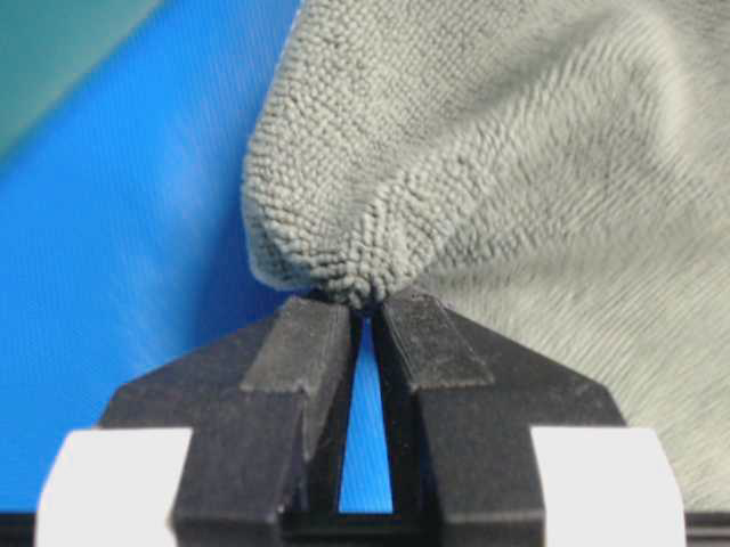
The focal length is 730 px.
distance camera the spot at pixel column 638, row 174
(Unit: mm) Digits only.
166

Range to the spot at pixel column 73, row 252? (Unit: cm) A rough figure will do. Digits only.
15

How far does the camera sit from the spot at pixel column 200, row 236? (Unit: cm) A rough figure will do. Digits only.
15

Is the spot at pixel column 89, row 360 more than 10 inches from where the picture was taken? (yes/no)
No

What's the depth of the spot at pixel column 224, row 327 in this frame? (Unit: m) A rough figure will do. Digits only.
0.15

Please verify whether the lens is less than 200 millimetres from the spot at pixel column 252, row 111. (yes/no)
Yes

